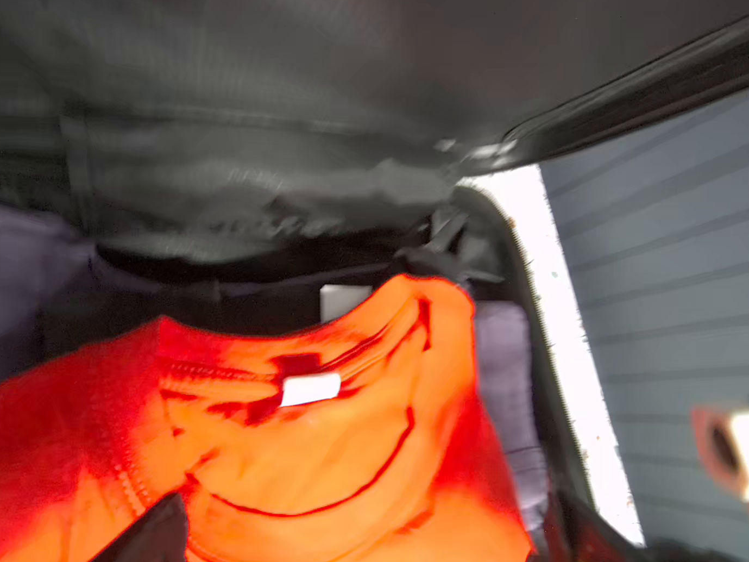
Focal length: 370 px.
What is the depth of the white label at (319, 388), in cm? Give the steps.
Physical span ≈ 2.8 cm
Opposite edges: (282, 392), (340, 386)
Apparent span = √((340 - 282)² + (392 - 386)²) = 58 px
Distance = focal length × physical span / apparent span = 370 × 2.8 / 58 = 17.9 cm
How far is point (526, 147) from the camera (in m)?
0.276
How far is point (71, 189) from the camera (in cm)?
15.2
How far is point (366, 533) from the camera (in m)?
0.182
